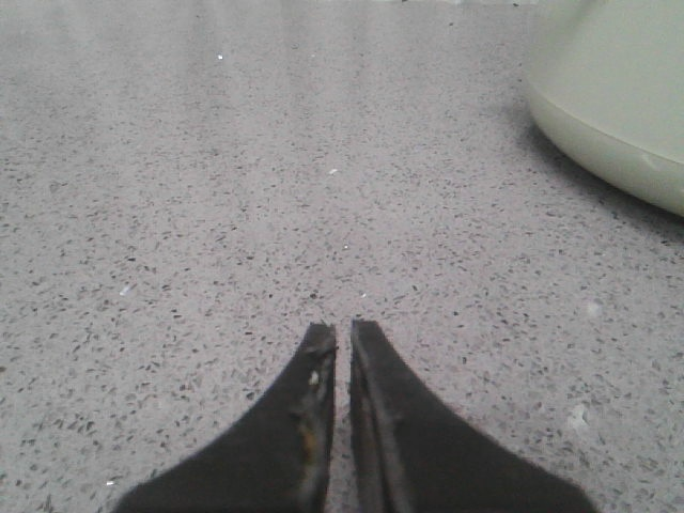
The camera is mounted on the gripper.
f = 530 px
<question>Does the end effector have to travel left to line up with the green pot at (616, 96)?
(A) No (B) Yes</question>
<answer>(A)</answer>
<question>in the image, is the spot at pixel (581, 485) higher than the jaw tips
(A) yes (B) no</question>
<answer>(B)</answer>
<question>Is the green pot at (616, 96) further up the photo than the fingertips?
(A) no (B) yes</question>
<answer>(B)</answer>
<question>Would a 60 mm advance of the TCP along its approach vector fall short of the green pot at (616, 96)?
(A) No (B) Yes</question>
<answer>(B)</answer>
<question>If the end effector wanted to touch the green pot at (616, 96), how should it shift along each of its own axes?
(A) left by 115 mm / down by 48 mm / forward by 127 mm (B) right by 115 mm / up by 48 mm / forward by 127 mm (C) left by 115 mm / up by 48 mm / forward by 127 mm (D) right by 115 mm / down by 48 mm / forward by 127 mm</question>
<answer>(B)</answer>
